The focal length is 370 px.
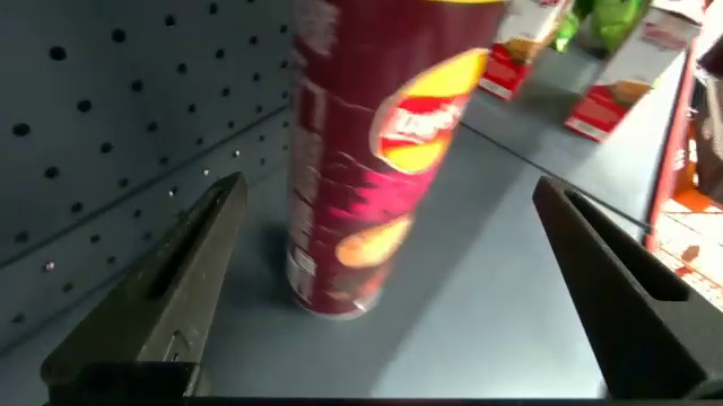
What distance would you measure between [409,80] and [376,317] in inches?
5.94

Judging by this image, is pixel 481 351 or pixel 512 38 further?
pixel 512 38

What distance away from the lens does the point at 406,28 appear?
3.34 inches

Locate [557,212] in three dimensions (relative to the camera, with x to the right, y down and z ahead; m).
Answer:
(0.059, 0.001, 0.111)

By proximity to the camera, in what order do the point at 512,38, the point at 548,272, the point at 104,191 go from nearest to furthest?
the point at 104,191 → the point at 548,272 → the point at 512,38

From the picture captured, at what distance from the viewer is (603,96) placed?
1.253ft

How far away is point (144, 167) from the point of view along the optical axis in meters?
0.208

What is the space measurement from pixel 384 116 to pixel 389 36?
0.074 feet

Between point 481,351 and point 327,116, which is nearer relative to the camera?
point 327,116

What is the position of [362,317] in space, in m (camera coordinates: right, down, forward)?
(0.001, 0.061, 0.211)

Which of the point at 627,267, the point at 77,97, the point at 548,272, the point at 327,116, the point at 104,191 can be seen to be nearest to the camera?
the point at 627,267

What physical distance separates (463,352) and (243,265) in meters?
0.135

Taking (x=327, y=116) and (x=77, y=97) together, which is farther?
(x=77, y=97)

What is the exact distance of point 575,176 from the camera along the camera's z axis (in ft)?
1.101

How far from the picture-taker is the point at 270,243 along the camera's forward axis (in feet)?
0.738

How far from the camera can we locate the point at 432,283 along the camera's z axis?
0.767 ft

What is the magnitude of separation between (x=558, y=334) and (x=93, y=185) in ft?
0.910

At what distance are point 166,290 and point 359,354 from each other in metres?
0.140

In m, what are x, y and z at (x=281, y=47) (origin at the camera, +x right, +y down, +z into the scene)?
(-0.050, -0.105, 0.240)

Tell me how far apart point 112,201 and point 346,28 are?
0.178 meters

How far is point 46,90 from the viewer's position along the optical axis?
0.478 feet

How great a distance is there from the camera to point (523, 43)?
1.256 feet

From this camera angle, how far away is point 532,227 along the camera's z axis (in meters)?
0.284
